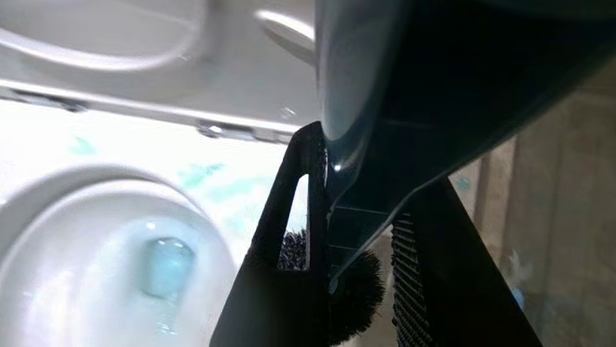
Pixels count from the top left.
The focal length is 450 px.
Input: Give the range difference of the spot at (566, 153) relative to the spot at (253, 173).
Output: approx. 409 millimeters
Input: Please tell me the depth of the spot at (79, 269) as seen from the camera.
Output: approx. 535 millimeters
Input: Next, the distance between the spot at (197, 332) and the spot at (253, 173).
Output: approx. 216 millimeters
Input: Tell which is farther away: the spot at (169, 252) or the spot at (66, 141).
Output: the spot at (169, 252)
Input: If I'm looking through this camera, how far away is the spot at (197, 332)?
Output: approx. 528 millimeters
